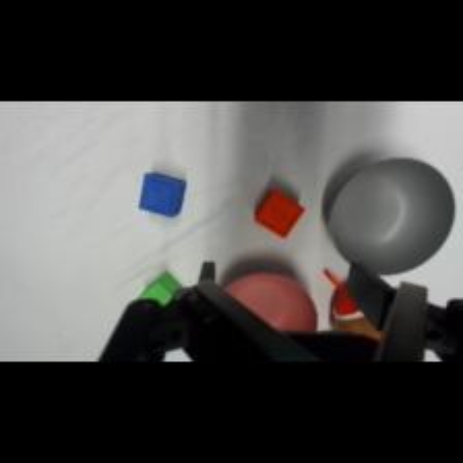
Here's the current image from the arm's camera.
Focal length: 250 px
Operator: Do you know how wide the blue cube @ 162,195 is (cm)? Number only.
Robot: 5.9
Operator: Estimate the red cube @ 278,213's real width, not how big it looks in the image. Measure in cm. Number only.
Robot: 5.8
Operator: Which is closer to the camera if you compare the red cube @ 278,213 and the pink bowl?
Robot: red cube
